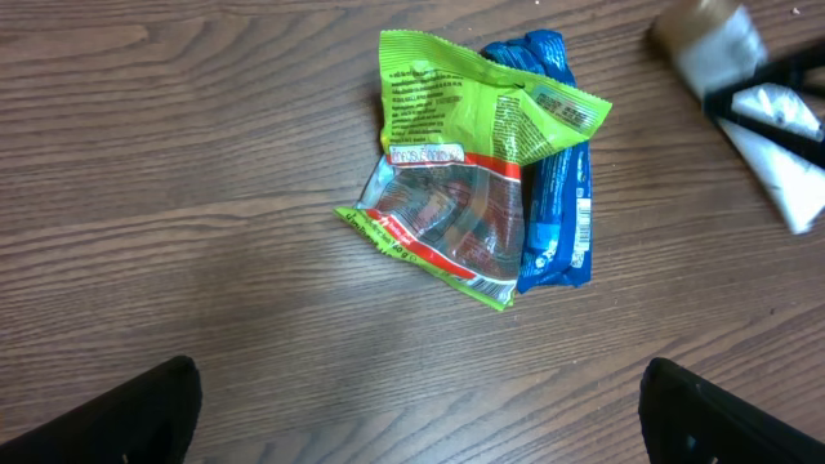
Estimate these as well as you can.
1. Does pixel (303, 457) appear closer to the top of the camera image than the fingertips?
no
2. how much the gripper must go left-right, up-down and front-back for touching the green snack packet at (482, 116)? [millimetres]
right: 40, up: 26, forward: 181
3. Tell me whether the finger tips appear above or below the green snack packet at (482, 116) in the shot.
below
